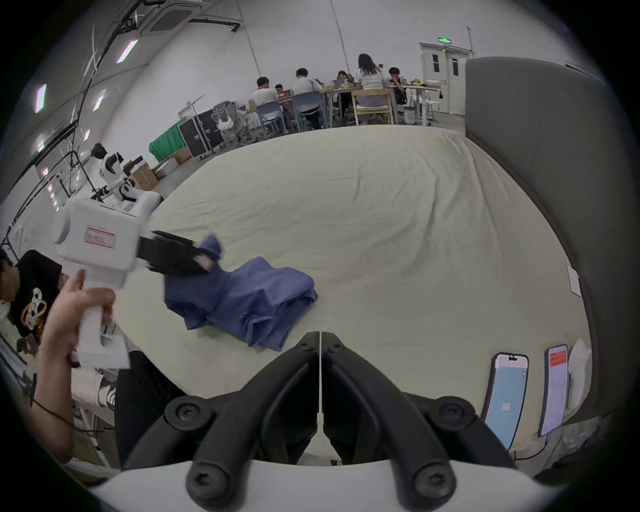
Measure the straight-line distance from the spot at pixel (263, 242) to the spot at pixel (301, 296). Report lengths in cm. Leave out the unit.
=> 20.7
How far into the scene is the spot at pixel (339, 228), counting from the camera (cm)? Leave out the unit.
=> 42.4
What is the depth value of the spot at pixel (355, 174) (cm)? Leave out the unit.
=> 57.5
For this image, determine the depth of the spot at pixel (178, 169). Report lengths in cm. Leave out the unit.
=> 515.2
How much distance separates the camera from the spot at pixel (290, 137) (cm)? Leave out the unit.
=> 115.7
Give me the depth of the spot at pixel (263, 242). Report lengths in cm. Leave out the unit.
=> 45.0
